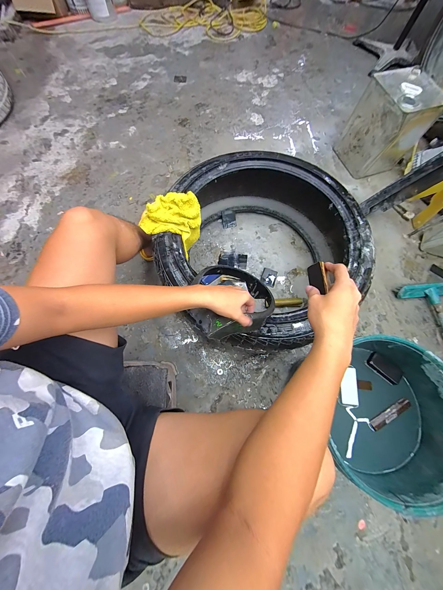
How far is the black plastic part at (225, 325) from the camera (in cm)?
55.3
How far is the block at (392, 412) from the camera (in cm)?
51.9
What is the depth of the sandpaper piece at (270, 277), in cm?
85.2
